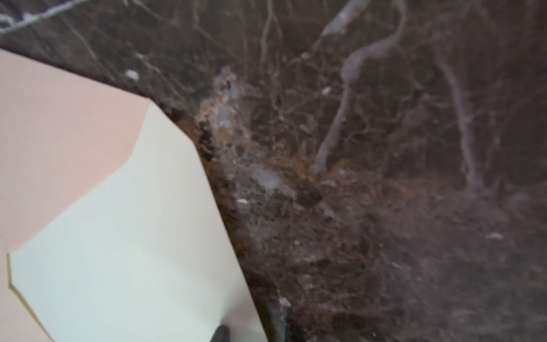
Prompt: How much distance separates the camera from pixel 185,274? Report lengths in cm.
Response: The camera is 9.1cm from pixel 185,274.

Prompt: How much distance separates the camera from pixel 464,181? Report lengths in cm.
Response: The camera is 7.6cm from pixel 464,181.

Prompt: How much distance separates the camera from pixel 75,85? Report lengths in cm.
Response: The camera is 7.2cm from pixel 75,85.

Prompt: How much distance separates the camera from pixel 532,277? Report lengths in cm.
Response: The camera is 8.4cm from pixel 532,277.

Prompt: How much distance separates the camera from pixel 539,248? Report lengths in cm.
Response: The camera is 8.1cm from pixel 539,248.

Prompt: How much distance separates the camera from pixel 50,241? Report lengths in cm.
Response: The camera is 9.0cm from pixel 50,241.

